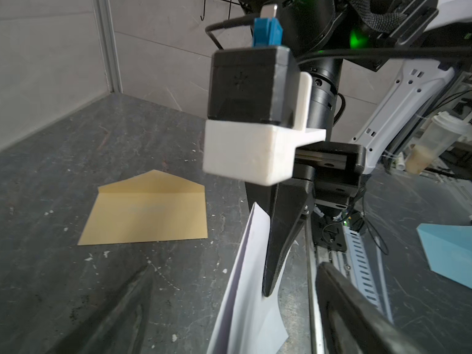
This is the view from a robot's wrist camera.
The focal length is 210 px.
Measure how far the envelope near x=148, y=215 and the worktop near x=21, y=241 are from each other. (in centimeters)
19.3 centimeters
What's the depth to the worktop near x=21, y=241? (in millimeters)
336 millimeters
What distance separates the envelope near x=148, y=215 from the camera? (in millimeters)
414 millimeters
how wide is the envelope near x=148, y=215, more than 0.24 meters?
no
